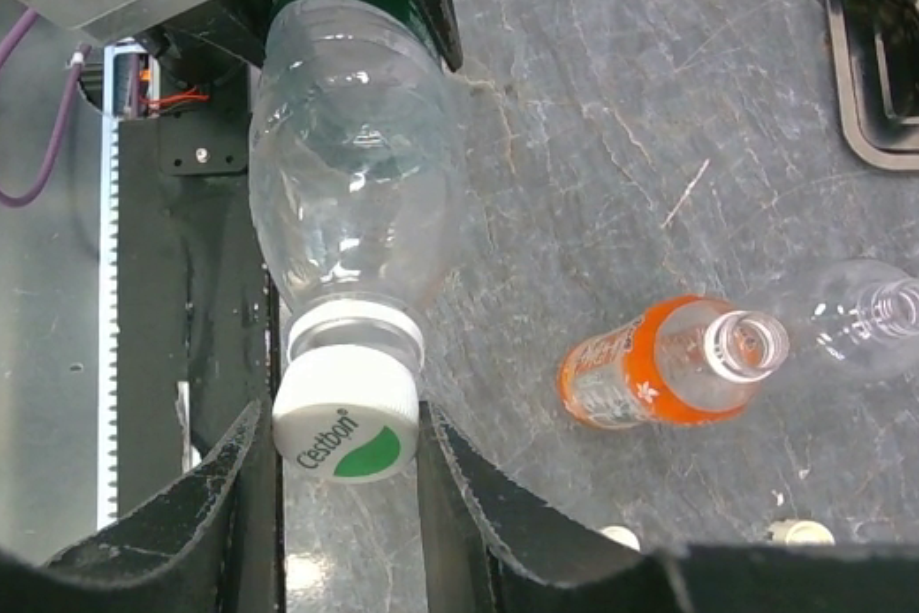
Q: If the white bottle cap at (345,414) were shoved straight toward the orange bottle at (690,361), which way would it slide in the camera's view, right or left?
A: right
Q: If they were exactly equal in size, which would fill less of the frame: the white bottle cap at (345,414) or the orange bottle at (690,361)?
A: the orange bottle
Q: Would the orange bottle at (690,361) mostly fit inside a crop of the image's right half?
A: yes
